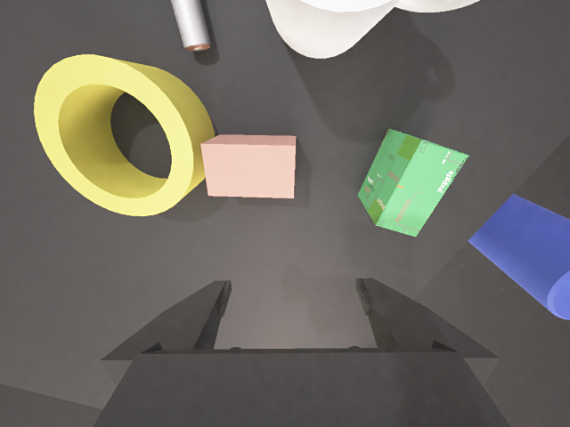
Input: Work out which of the block @ (249,165) and the spot at pixel (269,129) is closer to the camera.
(A) the block @ (249,165)
(B) the spot at pixel (269,129)
Output: (A)
Input: Give me the depth of the box @ (408,181).
(A) 8.3 cm
(B) 14.8 cm
Output: (B)
Input: What's the distance to the spot at pixel (544,350) from the camera position?
(A) 287.0 cm
(B) 151.5 cm
Output: (B)
Input: Check whether the distance from the camera to the spot at pixel (29,108) is below 15 cm.
(A) Yes
(B) No
Output: (B)
Input: From the camera, how far is the spot at pixel (289,215)?
(A) 22.9 cm
(B) 5.7 cm
(C) 11.4 cm
(D) 2.9 cm
Output: (A)
